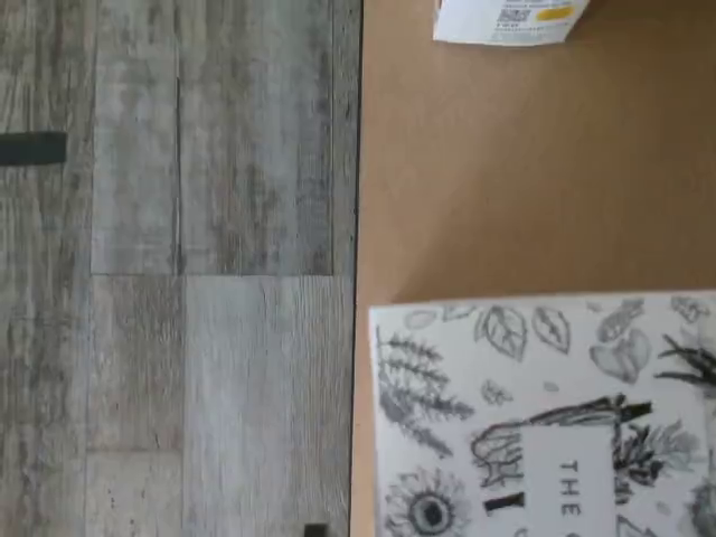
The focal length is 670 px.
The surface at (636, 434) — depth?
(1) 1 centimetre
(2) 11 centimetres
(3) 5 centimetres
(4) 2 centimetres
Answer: (2)
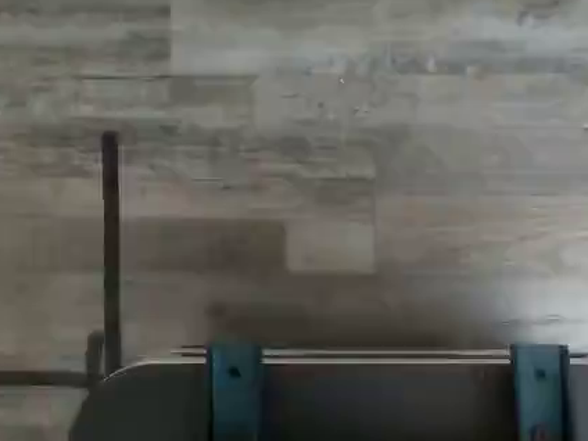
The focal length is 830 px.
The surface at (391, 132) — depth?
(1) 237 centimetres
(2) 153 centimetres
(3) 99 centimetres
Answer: (3)
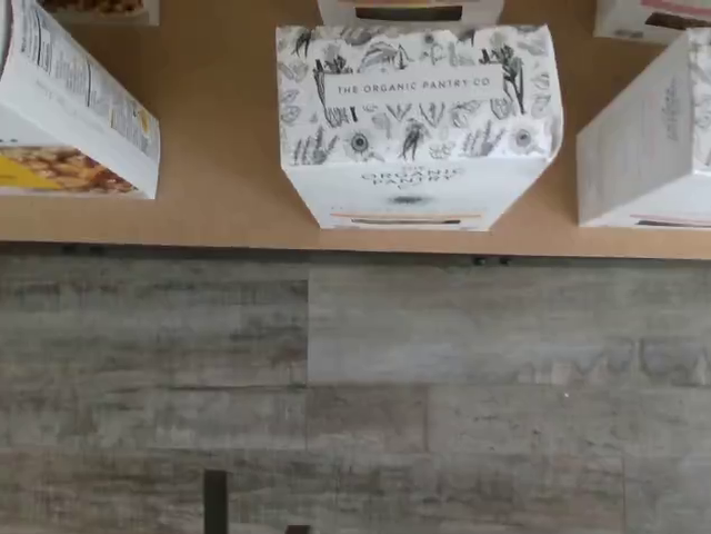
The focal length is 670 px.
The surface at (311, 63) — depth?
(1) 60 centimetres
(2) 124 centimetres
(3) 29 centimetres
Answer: (3)
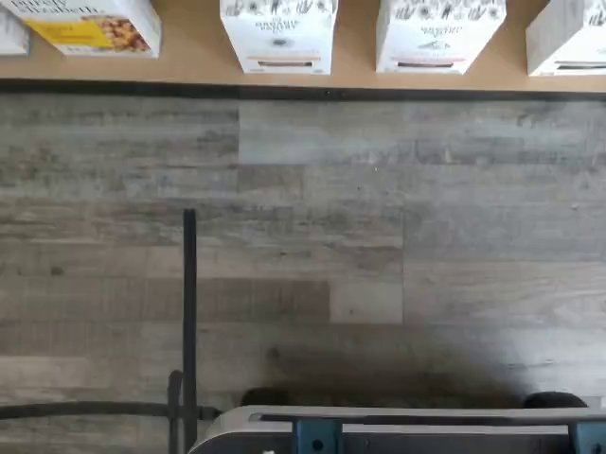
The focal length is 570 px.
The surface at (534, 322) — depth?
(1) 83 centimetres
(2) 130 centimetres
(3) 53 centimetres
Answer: (1)
